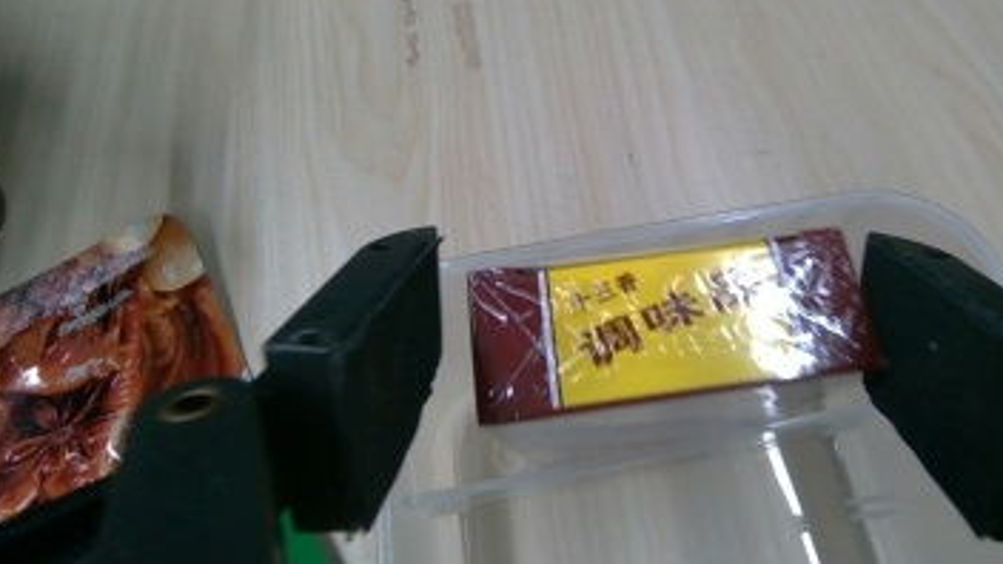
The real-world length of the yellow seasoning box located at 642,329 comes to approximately 5.5 cm.
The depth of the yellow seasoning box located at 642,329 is 9.2 cm.
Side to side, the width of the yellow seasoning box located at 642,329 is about 2.1 cm.
